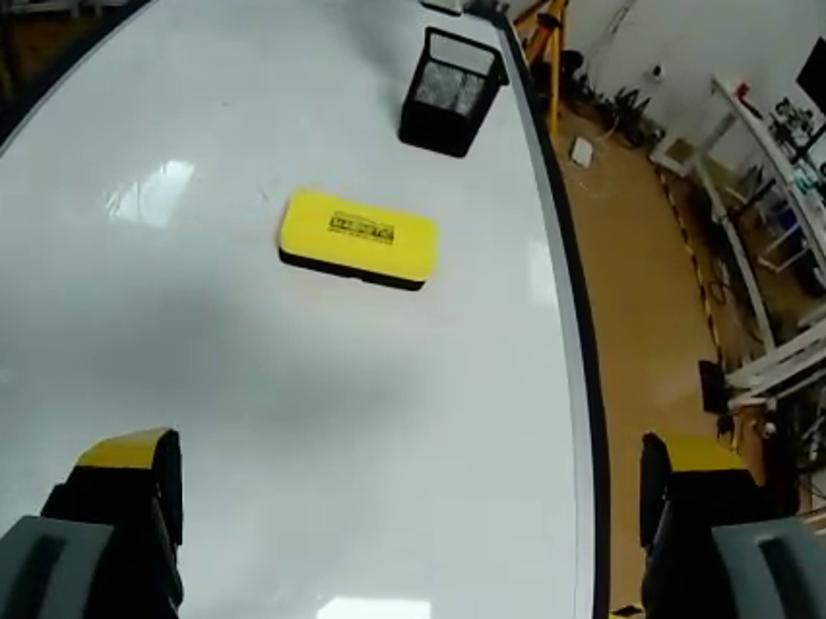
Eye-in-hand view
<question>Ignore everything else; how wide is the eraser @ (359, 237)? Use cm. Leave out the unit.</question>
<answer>5.0</answer>
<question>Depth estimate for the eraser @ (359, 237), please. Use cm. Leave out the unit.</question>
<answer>28.2</answer>
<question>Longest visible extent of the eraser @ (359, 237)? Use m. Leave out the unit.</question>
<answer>0.111</answer>
